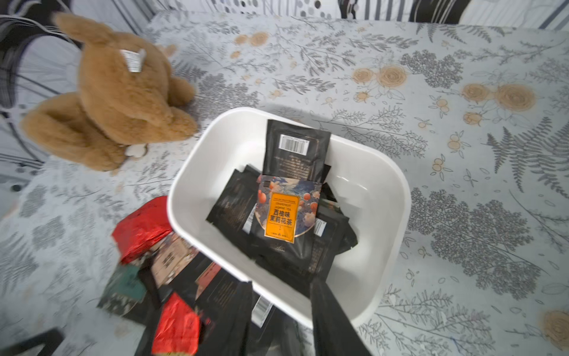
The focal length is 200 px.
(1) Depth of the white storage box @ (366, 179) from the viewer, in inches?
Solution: 9.4 inches
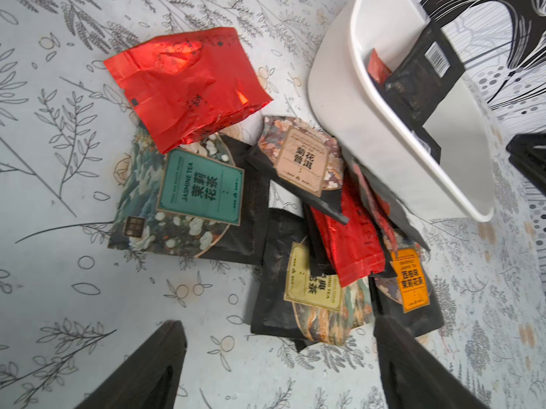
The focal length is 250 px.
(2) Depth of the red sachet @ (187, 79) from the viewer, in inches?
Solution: 5.7 inches
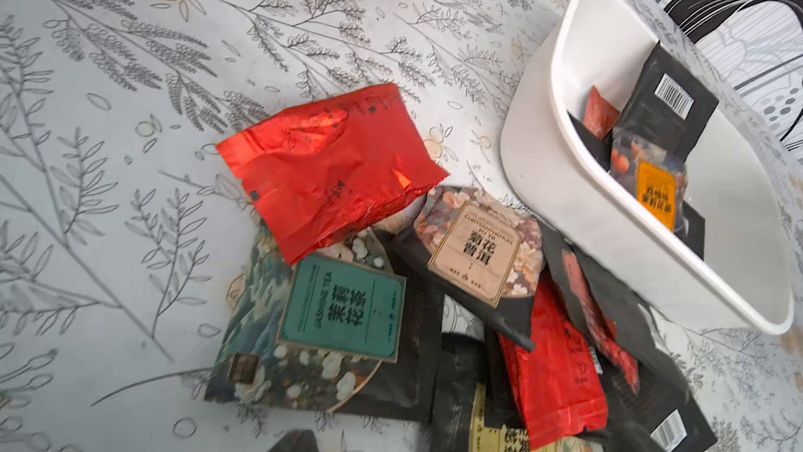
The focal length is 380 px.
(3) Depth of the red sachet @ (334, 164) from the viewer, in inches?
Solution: 6.4 inches
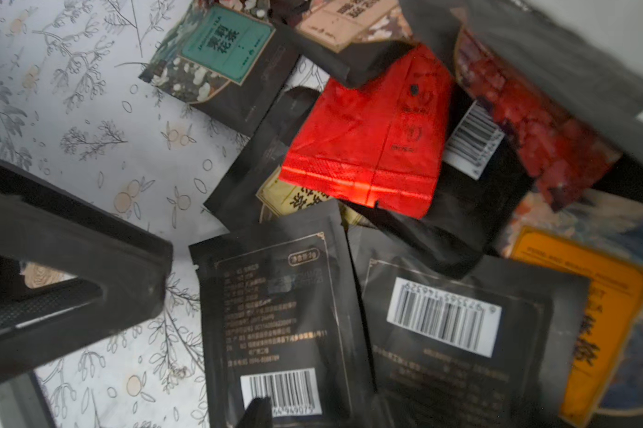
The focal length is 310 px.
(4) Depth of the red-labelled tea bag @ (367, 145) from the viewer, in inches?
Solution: 4.3 inches
